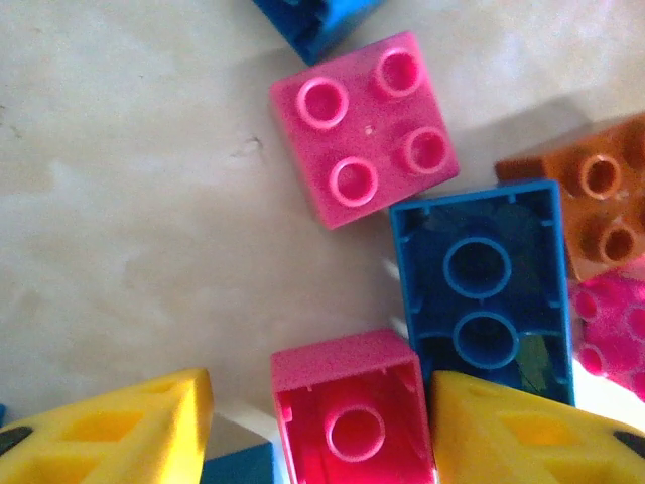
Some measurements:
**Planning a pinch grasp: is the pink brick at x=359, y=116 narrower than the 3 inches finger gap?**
yep

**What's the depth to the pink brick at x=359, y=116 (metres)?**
0.079

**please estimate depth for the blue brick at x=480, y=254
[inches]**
3.5

